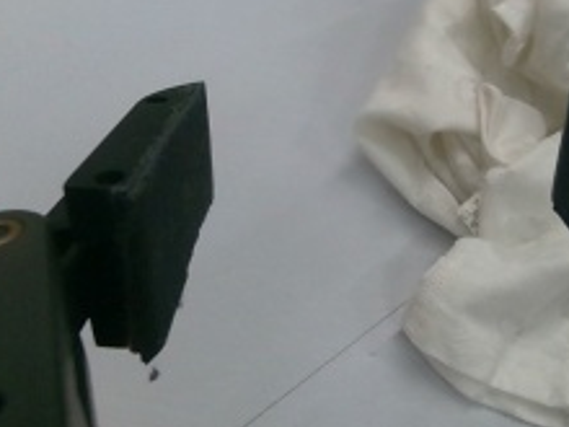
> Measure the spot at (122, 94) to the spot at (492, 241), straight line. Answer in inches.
Roughly 7.5 in in a straight line.
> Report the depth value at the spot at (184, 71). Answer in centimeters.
Approximately 29.5 cm.
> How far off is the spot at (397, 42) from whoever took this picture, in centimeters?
33.0 cm from the camera.
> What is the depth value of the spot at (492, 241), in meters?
I'd estimate 0.244 m.
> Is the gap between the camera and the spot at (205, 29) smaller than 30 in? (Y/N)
Y.
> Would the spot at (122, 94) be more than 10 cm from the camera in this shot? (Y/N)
Y.
